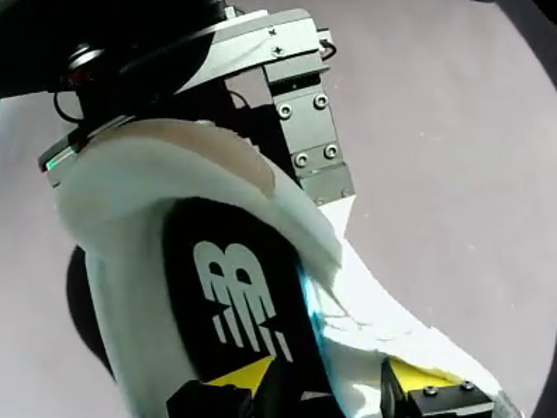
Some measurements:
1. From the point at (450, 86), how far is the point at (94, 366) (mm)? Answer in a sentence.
Between the point at (450, 86) and the point at (94, 366), the distance is 320 millimeters.
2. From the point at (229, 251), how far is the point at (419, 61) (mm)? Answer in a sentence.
Between the point at (229, 251) and the point at (419, 61), the distance is 180 millimeters.
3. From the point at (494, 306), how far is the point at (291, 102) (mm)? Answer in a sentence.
Between the point at (494, 306) and the point at (291, 102), the distance is 167 millimeters.
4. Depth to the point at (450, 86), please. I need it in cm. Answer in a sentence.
From the viewpoint of this photo, the point at (450, 86) is 17.3 centimeters away.
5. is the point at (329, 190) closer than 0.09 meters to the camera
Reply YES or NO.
NO
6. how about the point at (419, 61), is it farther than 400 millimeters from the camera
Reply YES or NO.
NO
